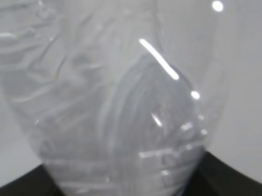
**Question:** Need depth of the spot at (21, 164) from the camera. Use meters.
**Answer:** 0.301 meters

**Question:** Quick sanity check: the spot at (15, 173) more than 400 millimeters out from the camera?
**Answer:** No

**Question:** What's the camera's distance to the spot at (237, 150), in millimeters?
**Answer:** 279 millimeters

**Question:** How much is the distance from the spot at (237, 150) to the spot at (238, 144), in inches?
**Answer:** 0.3 inches

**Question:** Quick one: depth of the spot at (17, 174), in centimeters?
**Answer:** 29.8 centimeters

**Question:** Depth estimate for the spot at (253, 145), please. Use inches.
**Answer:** 11.0 inches

